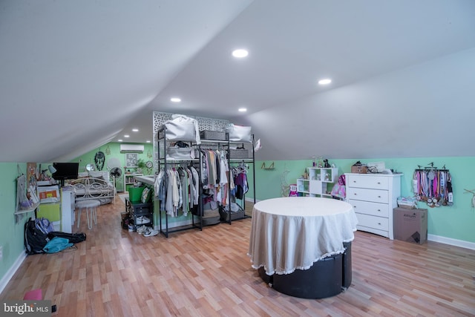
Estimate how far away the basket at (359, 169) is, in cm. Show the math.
Endpoints: (351, 169), (367, 169)
True span ≈ 30.7 cm
Span in the image = 367 − 351 = 16 px
Focal length ≈ 220 px
Distance from the camera = focal length × true span ÷ span in the image = 220 × 30.7 ÷ 16 = 422.1 cm
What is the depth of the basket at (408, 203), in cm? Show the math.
Endpoints: (397, 202), (416, 203)
True span ≈ 32.6 cm
Span in the image = √((416 − 397)² + (203 − 202)²) = 19 px
Distance from the camera = focal length × true span ÷ span in the image = 220 × 32.6 ÷ 19 = 377.5 cm
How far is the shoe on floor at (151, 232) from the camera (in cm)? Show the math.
Endpoints: (142, 232), (158, 232)
True span ≈ 28.7 cm
Span in the image = 158 − 142 = 16 px
Distance from the camera = focal length × true span ÷ span in the image = 220 × 28.7 ÷ 16 = 394.6 cm
